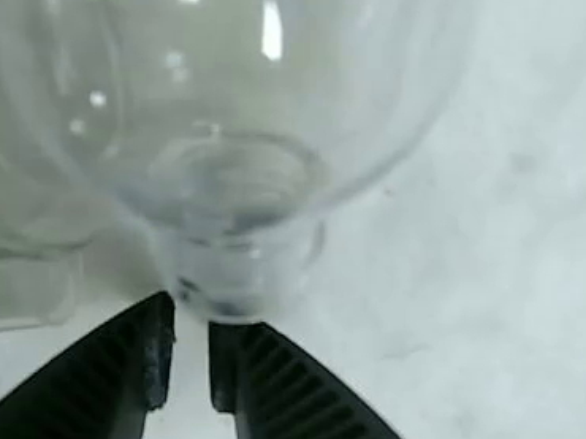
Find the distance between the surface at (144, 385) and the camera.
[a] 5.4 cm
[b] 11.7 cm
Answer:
[b] 11.7 cm
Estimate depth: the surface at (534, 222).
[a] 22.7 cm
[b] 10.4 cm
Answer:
[b] 10.4 cm
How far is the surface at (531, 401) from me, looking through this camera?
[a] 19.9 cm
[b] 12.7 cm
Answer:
[b] 12.7 cm
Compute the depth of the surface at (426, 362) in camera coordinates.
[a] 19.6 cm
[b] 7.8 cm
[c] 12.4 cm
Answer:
[c] 12.4 cm
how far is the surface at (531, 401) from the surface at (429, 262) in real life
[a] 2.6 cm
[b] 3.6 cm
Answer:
[b] 3.6 cm
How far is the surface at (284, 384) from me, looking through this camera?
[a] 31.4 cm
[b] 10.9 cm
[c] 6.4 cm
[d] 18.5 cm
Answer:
[b] 10.9 cm
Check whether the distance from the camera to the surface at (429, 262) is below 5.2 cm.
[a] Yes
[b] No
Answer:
[b] No
